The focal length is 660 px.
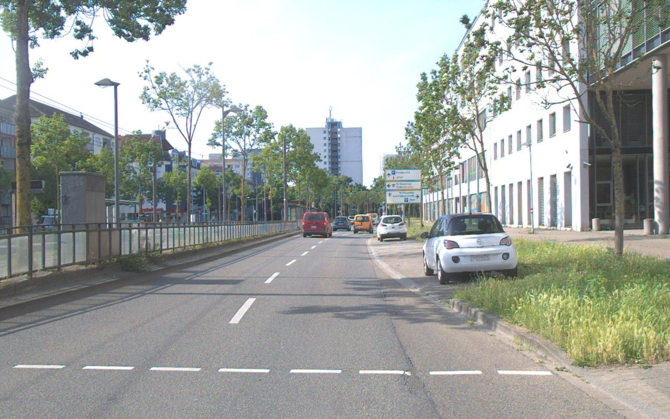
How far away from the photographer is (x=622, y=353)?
6.63 meters

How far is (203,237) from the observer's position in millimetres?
26071

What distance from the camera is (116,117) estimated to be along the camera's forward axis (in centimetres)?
1737

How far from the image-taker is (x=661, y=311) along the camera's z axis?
7352 millimetres

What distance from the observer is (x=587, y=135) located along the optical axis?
34590 mm

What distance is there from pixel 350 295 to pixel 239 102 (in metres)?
28.2

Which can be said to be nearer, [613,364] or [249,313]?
[613,364]

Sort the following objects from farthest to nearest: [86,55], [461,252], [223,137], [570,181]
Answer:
[570,181], [223,137], [86,55], [461,252]

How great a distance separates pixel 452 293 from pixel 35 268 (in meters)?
8.02

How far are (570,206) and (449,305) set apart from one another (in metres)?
28.7

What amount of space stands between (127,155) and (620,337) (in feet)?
167

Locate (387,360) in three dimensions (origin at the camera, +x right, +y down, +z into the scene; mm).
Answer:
(562, 1546, 7108)

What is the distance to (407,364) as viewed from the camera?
273 inches

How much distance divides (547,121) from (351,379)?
120ft

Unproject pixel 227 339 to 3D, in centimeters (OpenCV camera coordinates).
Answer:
(-136, 157, 832)

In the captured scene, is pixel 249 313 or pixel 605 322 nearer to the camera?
pixel 605 322

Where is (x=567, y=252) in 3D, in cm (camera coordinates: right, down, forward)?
(597, 104, 1707)

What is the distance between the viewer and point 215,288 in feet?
46.5

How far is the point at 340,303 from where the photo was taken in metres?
11.7

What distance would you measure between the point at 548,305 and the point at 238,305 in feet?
17.8

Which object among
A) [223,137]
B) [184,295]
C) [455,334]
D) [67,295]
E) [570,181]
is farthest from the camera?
[570,181]

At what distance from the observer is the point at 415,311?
10.4m
